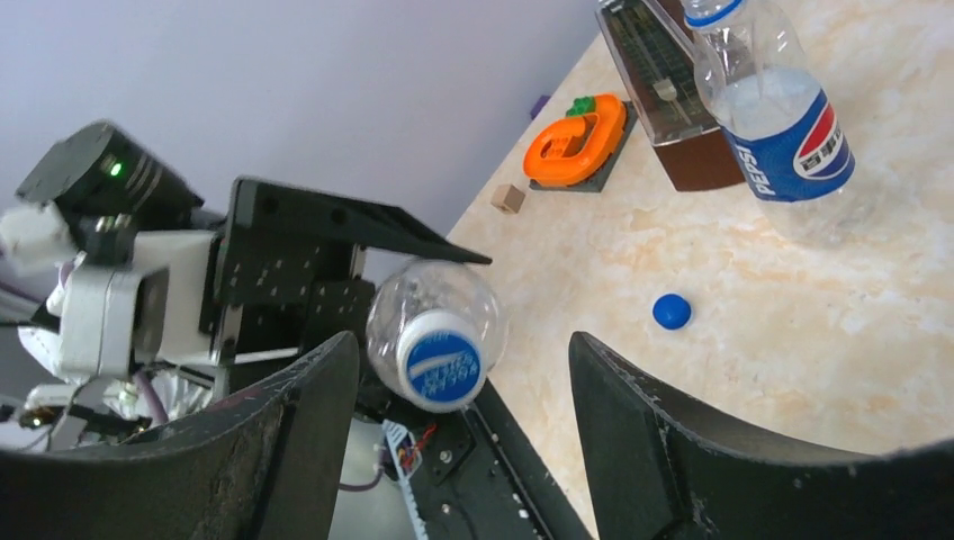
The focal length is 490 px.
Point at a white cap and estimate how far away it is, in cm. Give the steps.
Pixel: (442, 371)
Edges: (429, 311), (450, 411)
Apparent span = √((450 - 429)² + (411 - 311)²) = 102 px
True span ≈ 3.4 cm
Distance = focal length · true span / apparent span = 490 · 3.4 / 102 = 16.3 cm
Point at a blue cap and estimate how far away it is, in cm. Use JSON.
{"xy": [671, 308], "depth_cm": 41.6}
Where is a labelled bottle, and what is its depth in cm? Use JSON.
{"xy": [763, 96], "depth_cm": 26.2}
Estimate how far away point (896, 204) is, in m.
0.340
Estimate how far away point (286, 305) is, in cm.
26.5
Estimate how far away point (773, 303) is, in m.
0.369
